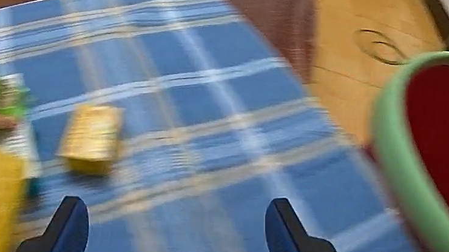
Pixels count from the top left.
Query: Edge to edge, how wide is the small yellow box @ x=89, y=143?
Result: 3.2 centimetres
